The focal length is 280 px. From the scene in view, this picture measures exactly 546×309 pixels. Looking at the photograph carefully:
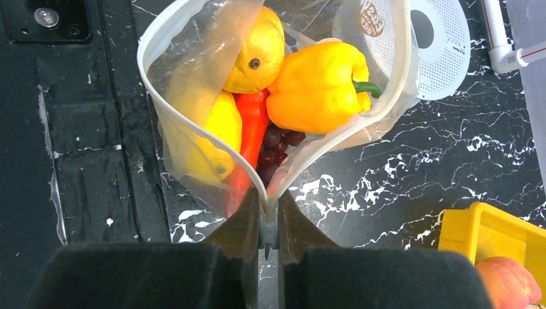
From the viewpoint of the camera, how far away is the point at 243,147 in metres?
0.21

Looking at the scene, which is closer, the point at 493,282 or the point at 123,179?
the point at 123,179

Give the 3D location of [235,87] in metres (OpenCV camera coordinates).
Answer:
(-0.026, -0.048, 0.191)

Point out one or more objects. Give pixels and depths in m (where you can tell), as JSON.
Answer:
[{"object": "zipper", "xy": [407, 58]}, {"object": "orange fruit", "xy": [255, 50], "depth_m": 0.179}, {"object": "yellow pepper", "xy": [319, 87], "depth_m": 0.195}]

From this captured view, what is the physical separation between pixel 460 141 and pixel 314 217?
0.31m

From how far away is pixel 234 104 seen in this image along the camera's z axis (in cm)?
20.5

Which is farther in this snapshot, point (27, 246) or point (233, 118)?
point (27, 246)

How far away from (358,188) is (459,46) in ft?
0.83

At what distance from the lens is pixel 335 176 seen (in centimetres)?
38.5

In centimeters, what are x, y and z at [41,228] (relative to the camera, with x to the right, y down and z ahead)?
(-22.0, 6.8, 26.2)

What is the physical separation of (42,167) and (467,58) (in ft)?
1.80

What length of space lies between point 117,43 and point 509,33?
71.4cm

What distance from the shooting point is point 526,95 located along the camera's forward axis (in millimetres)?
562

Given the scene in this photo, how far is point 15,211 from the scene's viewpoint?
0.841 ft

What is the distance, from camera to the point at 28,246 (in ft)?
0.84

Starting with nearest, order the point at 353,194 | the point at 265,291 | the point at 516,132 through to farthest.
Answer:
the point at 265,291
the point at 353,194
the point at 516,132

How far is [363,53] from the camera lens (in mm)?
214

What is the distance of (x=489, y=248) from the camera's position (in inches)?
18.83
